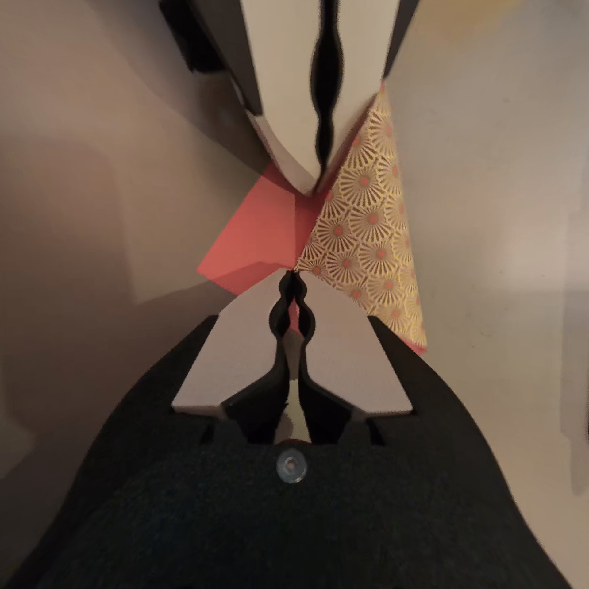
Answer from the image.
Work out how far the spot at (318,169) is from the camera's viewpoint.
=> Estimated at 12.3 centimeters.
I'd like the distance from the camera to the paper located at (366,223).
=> Maybe 12.1 centimeters.
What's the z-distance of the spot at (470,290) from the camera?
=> The depth is 19.8 centimeters.
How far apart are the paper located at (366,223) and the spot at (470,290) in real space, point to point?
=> Roughly 13.4 centimeters.
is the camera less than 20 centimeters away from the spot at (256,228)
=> yes
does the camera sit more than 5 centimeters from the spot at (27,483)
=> yes
